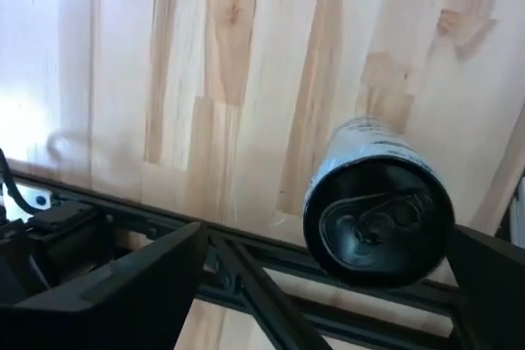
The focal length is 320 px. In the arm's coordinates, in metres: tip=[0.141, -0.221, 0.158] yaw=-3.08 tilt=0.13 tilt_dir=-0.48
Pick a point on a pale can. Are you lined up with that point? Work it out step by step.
Pale can: at (379, 223)
Where the gripper would land: (328, 225)
Gap right in the image ≈ 0.018 m
Gap up in the image ≈ 0.001 m
Image right, in the arm's axes = (cos(yaw), sin(yaw)) = (cos(-3.08), sin(-3.08)) = (-0.998, -0.062)
Image up, in the arm's axes = (-sin(yaw), cos(yaw)) = (0.062, -0.998)
Move = gap right × image right + gap up × image up = 0.018 × (-0.998, -0.062) + 0.001 × (0.062, -0.998) = (-0.018, -0.002) m
Target = tip + move = (0.141, -0.221) + (-0.018, -0.002) = (0.123, -0.223) m
Length of the move = √((-0.018)² + (-0.002)²) = 0.018 m
Lined up (within 0.02 m)? 0.018 < 0.02, so yes
